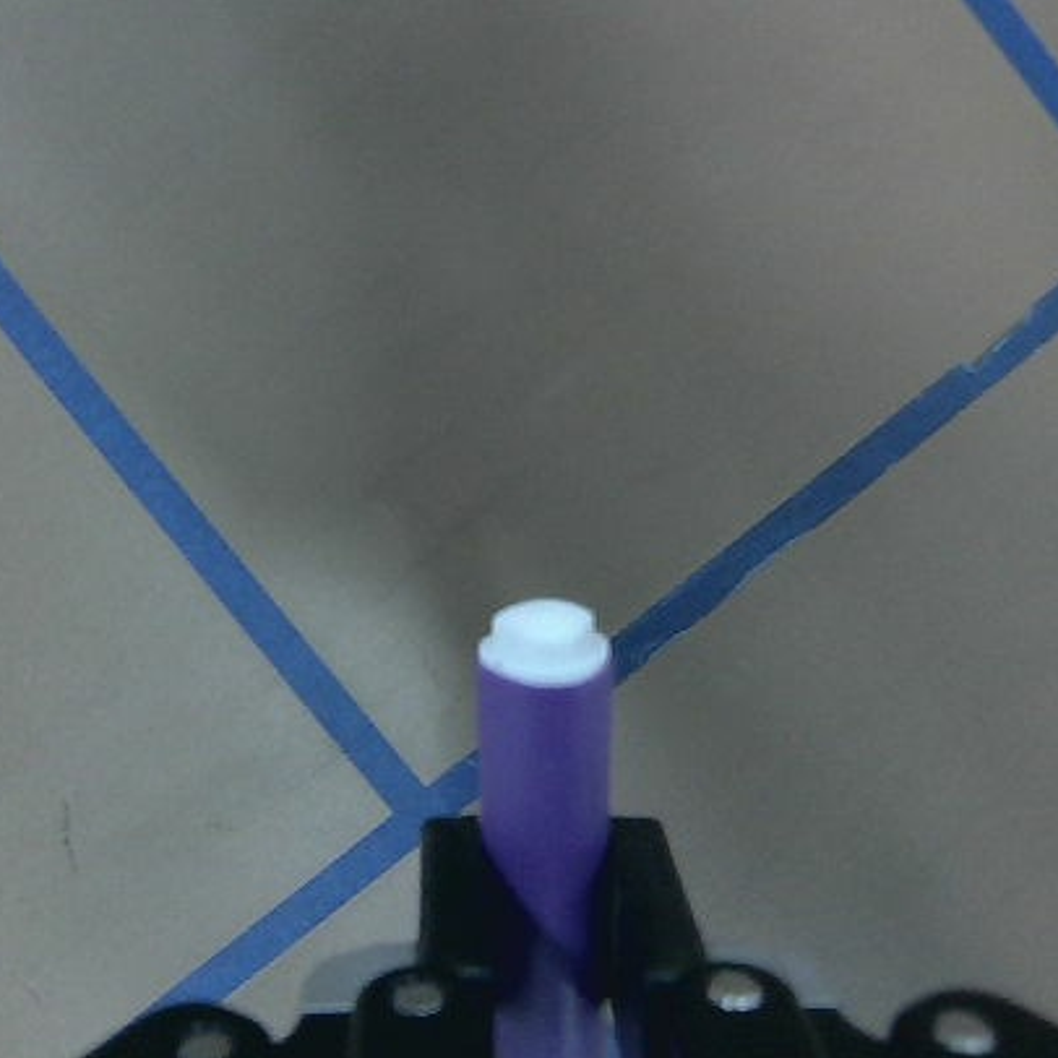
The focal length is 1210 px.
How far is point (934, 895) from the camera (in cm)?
30.4
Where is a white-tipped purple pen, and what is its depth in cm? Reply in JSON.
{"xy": [548, 684], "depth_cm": 14.6}
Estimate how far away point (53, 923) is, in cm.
29.4
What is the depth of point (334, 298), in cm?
29.8
